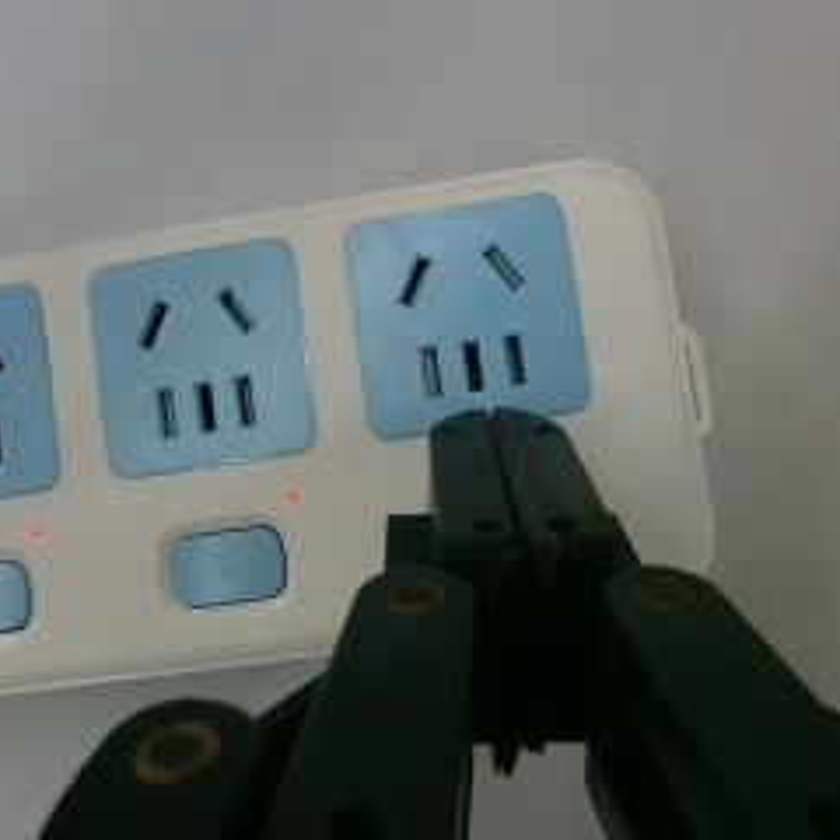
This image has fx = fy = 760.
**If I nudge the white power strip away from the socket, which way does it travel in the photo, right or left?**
Left.

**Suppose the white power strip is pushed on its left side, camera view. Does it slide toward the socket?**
Yes.

